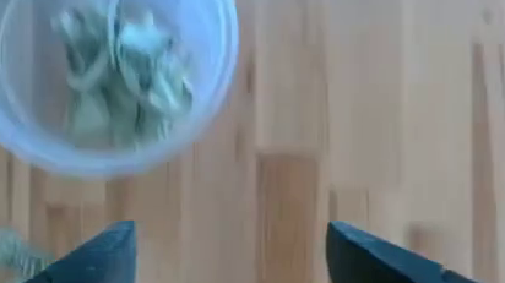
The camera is 235mm above the table.
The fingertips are 126mm off the table.
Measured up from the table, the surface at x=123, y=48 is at 35mm.
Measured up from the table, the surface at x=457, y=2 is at 0mm.
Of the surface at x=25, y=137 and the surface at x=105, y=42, the surface at x=105, y=42 is lower.
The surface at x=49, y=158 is 86mm above the table.
